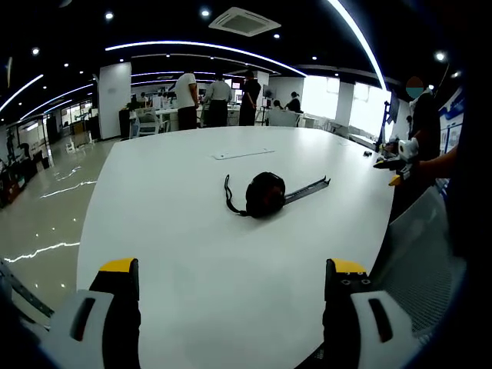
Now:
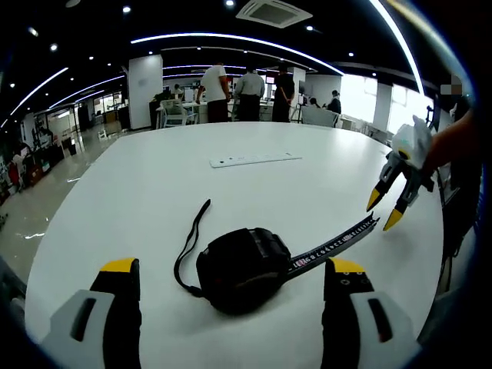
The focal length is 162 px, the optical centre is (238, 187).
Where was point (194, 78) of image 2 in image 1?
[160, 84]
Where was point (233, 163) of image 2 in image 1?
[230, 156]
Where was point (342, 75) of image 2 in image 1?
[305, 77]
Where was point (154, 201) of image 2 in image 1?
[190, 180]
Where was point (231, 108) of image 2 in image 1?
[200, 114]
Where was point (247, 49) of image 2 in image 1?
[213, 55]
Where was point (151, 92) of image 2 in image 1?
[120, 100]
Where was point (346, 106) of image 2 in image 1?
[308, 105]
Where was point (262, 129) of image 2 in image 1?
[241, 132]
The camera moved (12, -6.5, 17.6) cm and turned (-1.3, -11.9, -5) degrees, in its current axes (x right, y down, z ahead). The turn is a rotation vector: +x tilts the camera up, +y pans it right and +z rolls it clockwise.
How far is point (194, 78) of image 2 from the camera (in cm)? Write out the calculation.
Match in image 1: (160, 84)
Lens distortion: too large to triangulate
Estimated depth ≈ 535.3 cm
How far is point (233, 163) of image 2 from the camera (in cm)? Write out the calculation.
Match in image 1: (230, 156)
Lens distortion: small
With the camera's turn undone = (230, 156) rotated by (1.3, 11.9, 5) degrees = (267, 153)
Parallax in x = 267 - 233 = 34 px
Pixels from centre = 267 - 238 = 29 px
Depth = (focal length · move right - pixels from centre · move ahead) / parallax = (162 · 12 - 29 · 17.6) / 34 = (1944 - 510.4) / 34 = 1433.6 / 34 = 42.2 cm
